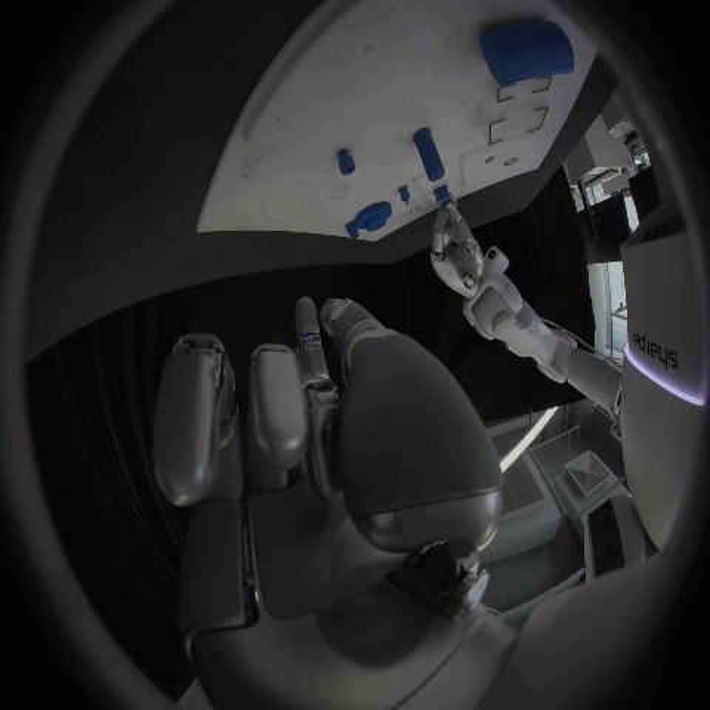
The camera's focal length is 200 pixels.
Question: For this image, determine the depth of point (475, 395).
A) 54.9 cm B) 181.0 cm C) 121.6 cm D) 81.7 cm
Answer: C)

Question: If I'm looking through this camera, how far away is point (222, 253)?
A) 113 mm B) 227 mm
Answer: B)

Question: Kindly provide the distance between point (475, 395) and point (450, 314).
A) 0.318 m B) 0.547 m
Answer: B)

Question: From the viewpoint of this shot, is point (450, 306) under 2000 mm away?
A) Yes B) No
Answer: A)

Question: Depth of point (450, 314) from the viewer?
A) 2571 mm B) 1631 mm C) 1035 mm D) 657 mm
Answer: C)

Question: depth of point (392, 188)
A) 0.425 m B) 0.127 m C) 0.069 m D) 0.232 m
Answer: D)

